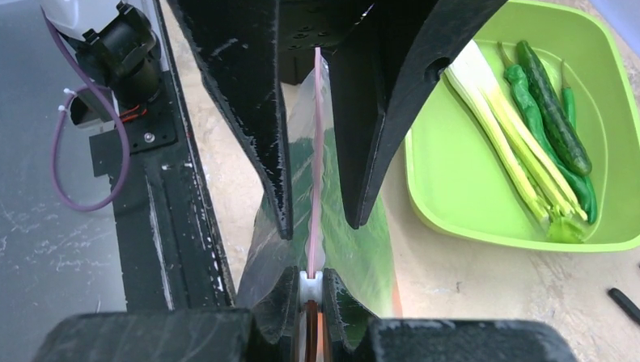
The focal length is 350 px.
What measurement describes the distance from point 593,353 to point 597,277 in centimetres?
9.0

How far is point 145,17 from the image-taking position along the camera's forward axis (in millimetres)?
420

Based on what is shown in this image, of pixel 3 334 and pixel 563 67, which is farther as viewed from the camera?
pixel 563 67

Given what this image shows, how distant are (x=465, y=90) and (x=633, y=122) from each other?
0.649ft

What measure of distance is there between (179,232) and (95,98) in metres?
0.244

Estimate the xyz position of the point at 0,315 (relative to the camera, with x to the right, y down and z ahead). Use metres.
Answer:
(-0.368, 0.155, 0.395)

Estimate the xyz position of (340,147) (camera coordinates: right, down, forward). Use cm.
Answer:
(0.9, -1.4, 15.2)

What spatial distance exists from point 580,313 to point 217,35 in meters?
0.511

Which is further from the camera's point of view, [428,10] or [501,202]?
[501,202]

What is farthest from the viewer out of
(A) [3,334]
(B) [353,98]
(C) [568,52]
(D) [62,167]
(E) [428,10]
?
(C) [568,52]

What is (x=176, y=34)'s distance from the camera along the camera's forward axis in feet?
1.877

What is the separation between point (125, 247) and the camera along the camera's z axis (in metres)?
0.428

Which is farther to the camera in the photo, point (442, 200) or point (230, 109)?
point (442, 200)

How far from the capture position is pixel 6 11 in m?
0.575

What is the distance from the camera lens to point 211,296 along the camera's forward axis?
412mm

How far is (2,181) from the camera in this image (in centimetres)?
45.9

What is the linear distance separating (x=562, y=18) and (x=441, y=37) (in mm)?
557

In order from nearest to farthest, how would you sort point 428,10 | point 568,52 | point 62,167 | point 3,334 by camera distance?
point 428,10, point 3,334, point 62,167, point 568,52

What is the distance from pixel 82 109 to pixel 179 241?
0.255m

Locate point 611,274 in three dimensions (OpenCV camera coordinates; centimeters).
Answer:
(36.1, 11.6, 43.1)

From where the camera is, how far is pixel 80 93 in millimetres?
512

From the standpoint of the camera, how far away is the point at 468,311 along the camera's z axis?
41.2cm

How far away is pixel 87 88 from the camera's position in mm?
518
